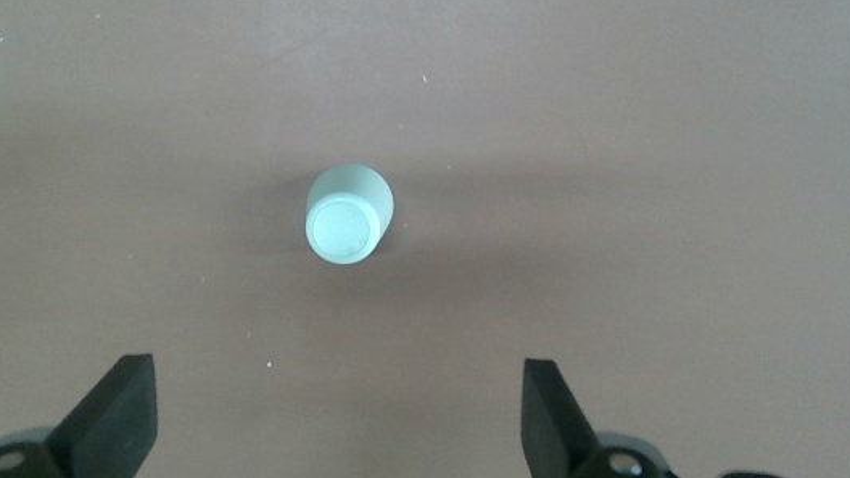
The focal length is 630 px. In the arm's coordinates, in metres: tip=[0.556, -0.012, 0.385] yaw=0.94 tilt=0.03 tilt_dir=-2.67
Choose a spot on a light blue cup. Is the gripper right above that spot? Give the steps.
Light blue cup: at (348, 197)
Spot straight below the gripper: (382, 170)
Error right in the picture: about -0.023 m
Error up in the picture: about -0.009 m
Picture right, in the arm's axes = (cos(yaw), sin(yaw)) = (cos(0.94), sin(0.94)) = (0.590, 0.808)
Picture up, in the arm's axes = (-sin(yaw), cos(yaw)) = (-0.808, 0.590)
Move = error right * picture right + error up * picture up = -0.023 * (0.590, 0.808) + (-0.009) * (-0.808, 0.590) = (-0.006, -0.024) m
Goal = tip + move = (0.556, -0.012) + (-0.006, -0.024) = (0.550, -0.036) m
Distance to move = sqrt((-0.006)^2 + (-0.024)^2) = 0.025 m
Lined up (within 0.02 m)? 0.025 >= 0.02, so no
